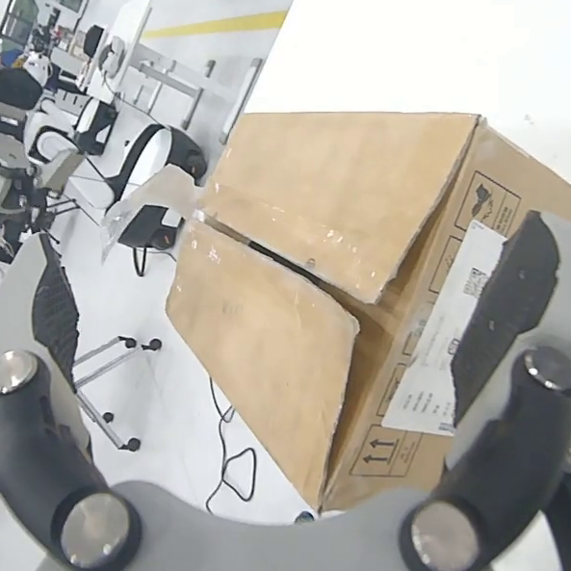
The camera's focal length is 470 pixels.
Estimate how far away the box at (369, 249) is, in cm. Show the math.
Physical size ~ 24.9 cm
Edge pixels: (255, 434), (454, 114)
Apparent size = sqrt((454 - 255)**2 + (434 - 114)**2) = 377 px
Distance from the camera = focal length * physical size / apparent size = 470 * 24.9 / 377 = 31.0 cm
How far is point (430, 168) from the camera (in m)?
0.260
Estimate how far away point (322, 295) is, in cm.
29.0
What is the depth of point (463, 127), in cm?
25.1
